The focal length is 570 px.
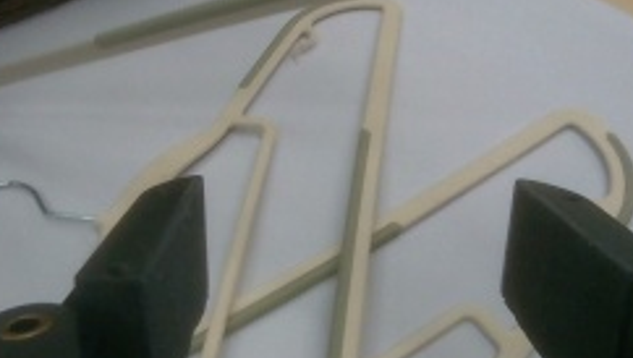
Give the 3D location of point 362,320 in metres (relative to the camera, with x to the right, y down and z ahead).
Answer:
(0.020, 0.062, 0.248)

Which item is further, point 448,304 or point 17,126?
point 17,126

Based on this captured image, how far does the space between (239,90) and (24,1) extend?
16.9 centimetres

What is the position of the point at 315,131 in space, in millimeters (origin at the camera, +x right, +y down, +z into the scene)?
(-1, -26, 320)

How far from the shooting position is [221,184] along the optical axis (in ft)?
0.975

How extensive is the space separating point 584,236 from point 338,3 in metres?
0.339

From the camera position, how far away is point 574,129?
322 millimetres

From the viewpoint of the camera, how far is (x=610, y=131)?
31.9cm

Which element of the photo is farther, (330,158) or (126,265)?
(330,158)

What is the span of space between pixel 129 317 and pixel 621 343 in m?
0.061

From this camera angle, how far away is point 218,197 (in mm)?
292

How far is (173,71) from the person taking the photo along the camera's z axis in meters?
0.353

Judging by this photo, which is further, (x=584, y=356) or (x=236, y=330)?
(x=236, y=330)

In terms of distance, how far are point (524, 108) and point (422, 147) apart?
0.069 m

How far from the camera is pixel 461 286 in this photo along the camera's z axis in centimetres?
26.0

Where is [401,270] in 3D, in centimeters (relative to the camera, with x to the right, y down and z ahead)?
(3.9, 4.3, 26.6)

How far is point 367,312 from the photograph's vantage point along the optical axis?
25.3 centimetres

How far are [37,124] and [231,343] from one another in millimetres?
181

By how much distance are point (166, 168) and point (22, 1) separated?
0.182 meters

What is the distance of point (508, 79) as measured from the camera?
0.347m

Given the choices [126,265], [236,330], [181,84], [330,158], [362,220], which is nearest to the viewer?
[126,265]

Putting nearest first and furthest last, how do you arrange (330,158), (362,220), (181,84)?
1. (362,220)
2. (330,158)
3. (181,84)

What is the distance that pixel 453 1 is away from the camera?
39.7cm
